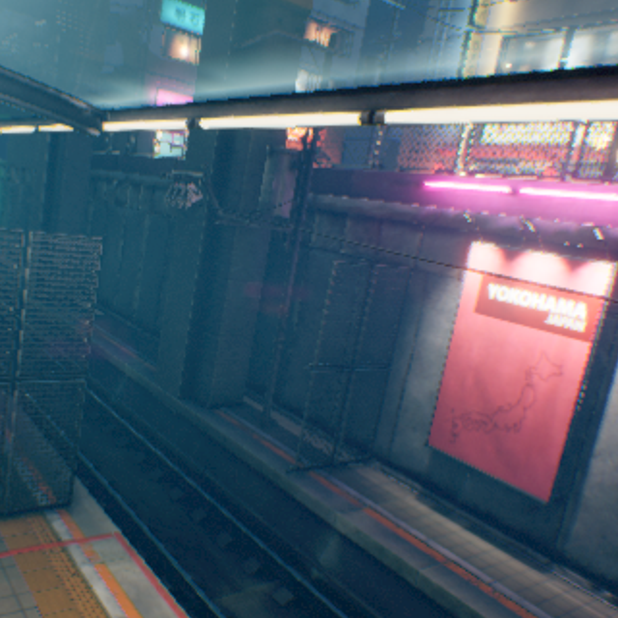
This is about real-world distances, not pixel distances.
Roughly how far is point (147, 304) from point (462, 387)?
49.0ft

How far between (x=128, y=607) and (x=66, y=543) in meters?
1.77

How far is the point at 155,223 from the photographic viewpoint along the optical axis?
24206 millimetres

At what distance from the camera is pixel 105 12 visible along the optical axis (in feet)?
84.5

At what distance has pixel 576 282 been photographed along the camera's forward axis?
11756 millimetres

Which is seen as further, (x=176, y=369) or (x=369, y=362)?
(x=176, y=369)

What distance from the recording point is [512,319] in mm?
12560

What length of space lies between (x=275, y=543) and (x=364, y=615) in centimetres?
260

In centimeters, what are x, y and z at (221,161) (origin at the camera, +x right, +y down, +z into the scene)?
(-248, -399, 1663)

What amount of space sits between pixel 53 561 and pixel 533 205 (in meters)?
11.1

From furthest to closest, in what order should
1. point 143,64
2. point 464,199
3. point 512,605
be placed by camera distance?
1. point 143,64
2. point 464,199
3. point 512,605

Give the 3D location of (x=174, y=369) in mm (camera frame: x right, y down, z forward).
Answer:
(-4008, 1794, 17634)

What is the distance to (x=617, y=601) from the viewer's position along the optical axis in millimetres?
11641

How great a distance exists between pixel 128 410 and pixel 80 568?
10348mm

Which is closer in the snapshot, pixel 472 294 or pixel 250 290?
pixel 472 294

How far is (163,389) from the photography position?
59.3 feet

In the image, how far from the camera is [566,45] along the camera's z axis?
2827cm

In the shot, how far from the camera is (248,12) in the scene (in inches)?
636

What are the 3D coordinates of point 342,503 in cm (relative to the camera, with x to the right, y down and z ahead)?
(59, 407, 1322)

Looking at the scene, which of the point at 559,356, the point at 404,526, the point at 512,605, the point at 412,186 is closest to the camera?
the point at 512,605

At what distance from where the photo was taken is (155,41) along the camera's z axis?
3226cm

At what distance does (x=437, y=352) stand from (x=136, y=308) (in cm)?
1476

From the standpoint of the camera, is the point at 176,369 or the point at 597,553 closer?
the point at 597,553
